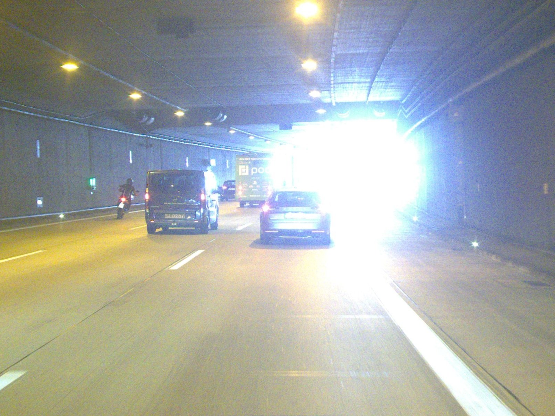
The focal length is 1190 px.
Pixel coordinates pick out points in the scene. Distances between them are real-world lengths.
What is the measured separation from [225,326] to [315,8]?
11.4 metres

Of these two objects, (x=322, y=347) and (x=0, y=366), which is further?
(x=322, y=347)

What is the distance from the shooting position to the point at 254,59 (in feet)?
113

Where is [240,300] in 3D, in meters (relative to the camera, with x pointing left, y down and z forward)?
(0.48, 1.20, 15.54)

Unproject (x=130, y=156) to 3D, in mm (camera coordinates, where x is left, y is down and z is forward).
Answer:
(8082, -2814, 65520)

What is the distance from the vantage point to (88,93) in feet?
145

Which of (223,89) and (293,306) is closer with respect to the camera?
(293,306)

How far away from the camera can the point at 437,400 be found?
8.47 m

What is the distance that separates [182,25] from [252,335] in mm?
14219

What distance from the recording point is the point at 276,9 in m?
24.3

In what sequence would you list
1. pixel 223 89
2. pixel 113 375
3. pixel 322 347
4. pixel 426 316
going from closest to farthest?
pixel 113 375
pixel 322 347
pixel 426 316
pixel 223 89

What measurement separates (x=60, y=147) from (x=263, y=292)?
3521cm

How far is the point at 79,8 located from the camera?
76.3 ft

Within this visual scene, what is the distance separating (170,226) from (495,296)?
1990 centimetres

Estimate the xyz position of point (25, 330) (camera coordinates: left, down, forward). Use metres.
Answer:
(2.61, 1.27, 12.37)

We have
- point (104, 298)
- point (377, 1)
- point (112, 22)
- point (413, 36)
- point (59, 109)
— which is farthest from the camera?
point (59, 109)

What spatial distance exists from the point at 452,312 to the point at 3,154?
30.6 m

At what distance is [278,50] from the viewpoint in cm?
3229

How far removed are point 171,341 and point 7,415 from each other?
12.4 feet

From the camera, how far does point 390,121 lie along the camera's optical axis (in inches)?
3004

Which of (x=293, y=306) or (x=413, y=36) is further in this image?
(x=413, y=36)

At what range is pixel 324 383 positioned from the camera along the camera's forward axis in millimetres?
9134

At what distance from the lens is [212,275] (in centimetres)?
1957
